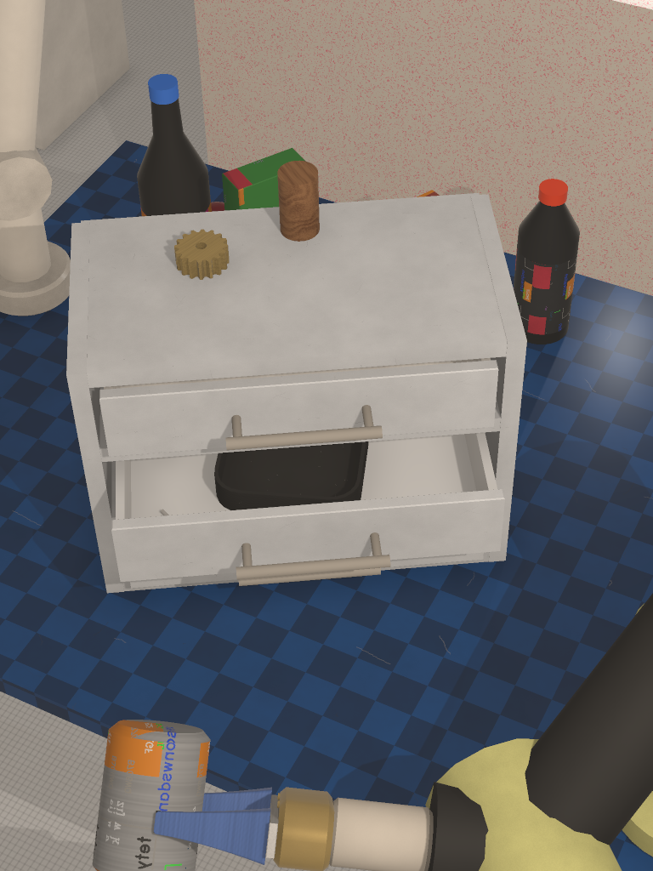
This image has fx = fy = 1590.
Tip to tip, the cylinder measures about 0.07 metres.
The true width of the bottle located at [547, 265] is 0.06 metres.
Measured across, the cylinder comes to 0.04 metres.
Given the bottle located at [547, 265] and the cylinder, the farther one from the lens is the bottle.
A grasp on the gear requires a jaw opening of about 0.05 metres.
